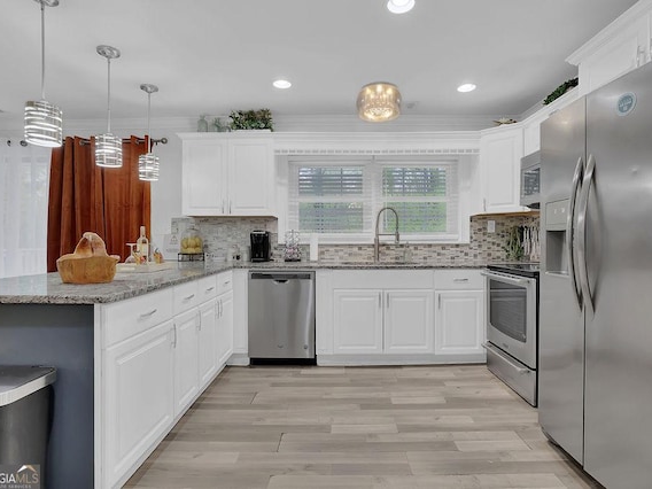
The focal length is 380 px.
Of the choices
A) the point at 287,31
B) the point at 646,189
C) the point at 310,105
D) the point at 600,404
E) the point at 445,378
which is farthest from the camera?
the point at 310,105

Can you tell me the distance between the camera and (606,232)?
5.08 feet

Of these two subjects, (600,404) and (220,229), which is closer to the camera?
(600,404)

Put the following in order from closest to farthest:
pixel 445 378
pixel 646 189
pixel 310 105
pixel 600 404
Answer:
1. pixel 646 189
2. pixel 600 404
3. pixel 445 378
4. pixel 310 105

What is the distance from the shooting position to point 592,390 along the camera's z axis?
167 cm

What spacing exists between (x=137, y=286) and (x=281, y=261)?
2297mm

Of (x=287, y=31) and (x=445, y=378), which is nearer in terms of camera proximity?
(x=287, y=31)

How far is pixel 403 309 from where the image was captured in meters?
3.41

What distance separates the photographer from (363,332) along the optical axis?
11.2 feet

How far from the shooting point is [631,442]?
1448 millimetres

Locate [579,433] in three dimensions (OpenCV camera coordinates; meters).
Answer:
(1.20, 0.90, 1.77)

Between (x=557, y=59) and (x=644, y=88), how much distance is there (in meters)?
1.70

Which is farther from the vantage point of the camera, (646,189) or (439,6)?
(439,6)

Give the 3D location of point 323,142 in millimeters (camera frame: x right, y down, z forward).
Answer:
(-28, -1024, 3820)

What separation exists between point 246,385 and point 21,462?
1692mm

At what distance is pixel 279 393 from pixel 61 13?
2.81m

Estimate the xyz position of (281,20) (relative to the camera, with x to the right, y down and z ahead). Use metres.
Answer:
(-0.27, -1.37, 2.32)

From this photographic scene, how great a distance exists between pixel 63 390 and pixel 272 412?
1.29 m

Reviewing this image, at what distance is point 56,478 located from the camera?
158cm

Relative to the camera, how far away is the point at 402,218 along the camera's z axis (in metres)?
4.15

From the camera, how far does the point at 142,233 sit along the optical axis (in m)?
3.02

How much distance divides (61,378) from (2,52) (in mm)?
2548

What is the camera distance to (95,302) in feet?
4.92
